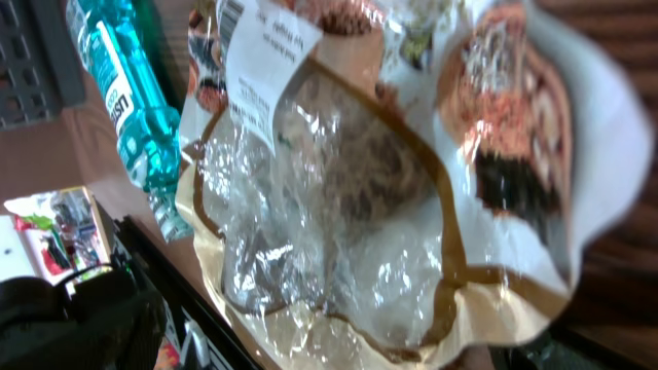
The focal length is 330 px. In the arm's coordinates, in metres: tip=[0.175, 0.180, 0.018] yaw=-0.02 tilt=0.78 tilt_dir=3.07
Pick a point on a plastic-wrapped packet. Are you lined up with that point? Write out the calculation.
Plastic-wrapped packet: pixel (398, 179)
Going straight down, the gripper lands at: (351, 287)
Offset right in the picture ~ 0.013 m
Offset up in the picture ~ 0.039 m
Picture right, in the arm's axes = (cos(yaw), sin(yaw)) = (cos(-0.02), sin(-0.02)) = (1.000, -0.020)
Picture up, in the arm's axes = (-sin(yaw), cos(yaw)) = (0.020, 1.000)
Move = offset right * picture right + offset up * picture up = 0.013 * (1.000, -0.020) + 0.039 * (0.020, 1.000) = (0.014, 0.039) m
Goal = tip + move = (0.175, 0.180) + (0.014, 0.039) = (0.189, 0.219) m
Length of the move = sqrt(0.014**2 + 0.039**2) = 0.041 m
Lined up (within 0.02 m)? 0.041 >= 0.02, so no
